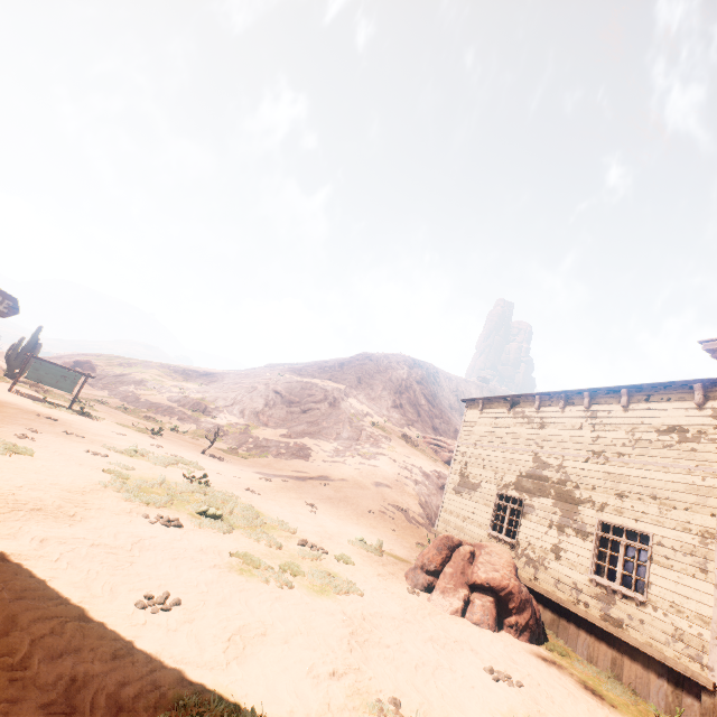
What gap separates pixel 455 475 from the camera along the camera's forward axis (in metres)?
16.2

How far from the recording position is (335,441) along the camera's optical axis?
1373 inches

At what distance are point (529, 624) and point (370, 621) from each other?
474cm

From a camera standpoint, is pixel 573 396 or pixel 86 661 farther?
pixel 573 396

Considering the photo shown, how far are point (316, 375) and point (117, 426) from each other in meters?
37.5

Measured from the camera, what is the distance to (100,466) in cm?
1065

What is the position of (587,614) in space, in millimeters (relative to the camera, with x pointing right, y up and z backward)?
(5782, -6460, -9047)

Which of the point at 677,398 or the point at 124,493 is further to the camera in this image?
the point at 677,398

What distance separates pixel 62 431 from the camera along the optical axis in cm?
1327

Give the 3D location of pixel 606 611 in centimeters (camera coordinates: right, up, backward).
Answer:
(608, -619, -879)

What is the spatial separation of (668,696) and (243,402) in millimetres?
39800

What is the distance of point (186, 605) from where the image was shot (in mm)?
5109

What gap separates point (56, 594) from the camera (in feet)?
13.9

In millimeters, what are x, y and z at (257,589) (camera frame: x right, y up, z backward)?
(-1814, -4139, -6414)

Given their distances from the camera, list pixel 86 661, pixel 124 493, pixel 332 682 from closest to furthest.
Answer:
1. pixel 86 661
2. pixel 332 682
3. pixel 124 493

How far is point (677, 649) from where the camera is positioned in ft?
24.2

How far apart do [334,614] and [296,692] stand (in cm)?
254

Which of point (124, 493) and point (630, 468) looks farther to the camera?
point (630, 468)

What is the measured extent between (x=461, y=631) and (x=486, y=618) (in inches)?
49.0

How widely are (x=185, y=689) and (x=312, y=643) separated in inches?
86.7

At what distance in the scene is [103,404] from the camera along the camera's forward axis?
30875mm

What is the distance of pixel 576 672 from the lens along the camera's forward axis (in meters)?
7.84

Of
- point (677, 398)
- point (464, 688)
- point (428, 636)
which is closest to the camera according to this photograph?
point (464, 688)
